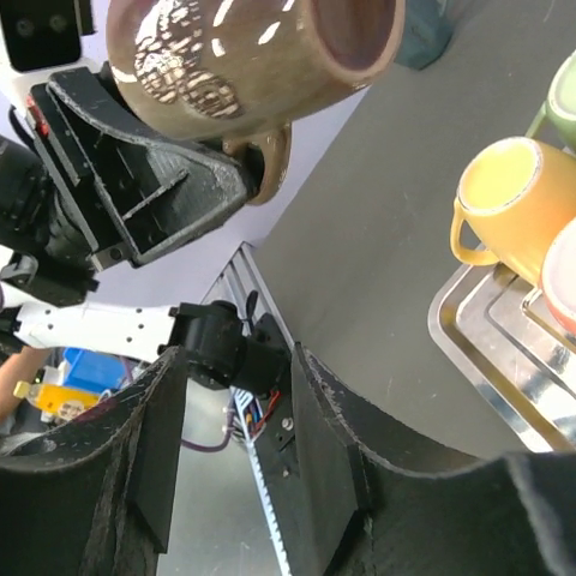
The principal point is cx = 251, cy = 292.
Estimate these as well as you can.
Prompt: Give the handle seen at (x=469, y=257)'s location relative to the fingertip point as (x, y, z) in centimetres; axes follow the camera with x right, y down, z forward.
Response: (18.4, -4.9, 23.8)

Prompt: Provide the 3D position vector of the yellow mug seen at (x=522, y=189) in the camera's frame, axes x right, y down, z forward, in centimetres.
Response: (16.2, -6.1, 27.8)

